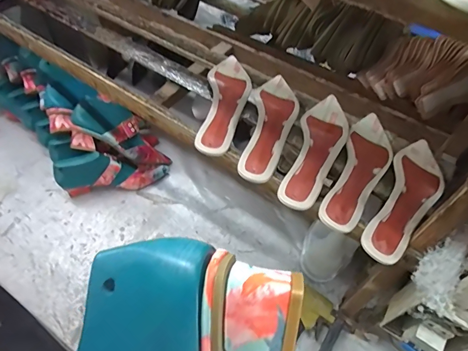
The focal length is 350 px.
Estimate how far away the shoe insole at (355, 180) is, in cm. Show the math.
Endpoints: (376, 115), (330, 227)
Real size: about 18.8 cm
Apparent size = sqrt((376 - 330)^2 + (227 - 115)^2) = 121 px
Depth = focal length * real size / apparent size = 350 * 18.8 / 121 = 54.4 cm
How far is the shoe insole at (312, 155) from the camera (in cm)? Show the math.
Endpoints: (333, 95), (295, 209)
Real size: about 19.1 cm
Apparent size = sqrt((333 - 295)^2 + (209 - 95)^2) = 120 px
Depth = focal length * real size / apparent size = 350 * 19.1 / 120 = 55.7 cm
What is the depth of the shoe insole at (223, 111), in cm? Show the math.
Endpoints: (234, 56), (215, 156)
Real size: about 17.4 cm
Apparent size = sqrt((234 - 215)^2 + (156 - 56)^2) = 102 px
Depth = focal length * real size / apparent size = 350 * 17.4 / 102 = 59.7 cm
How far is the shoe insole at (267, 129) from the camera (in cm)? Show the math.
Endpoints: (280, 75), (255, 183)
Real size: about 18.3 cm
Apparent size = sqrt((280 - 255)^2 + (183 - 75)^2) = 111 px
Depth = focal length * real size / apparent size = 350 * 18.3 / 111 = 57.7 cm
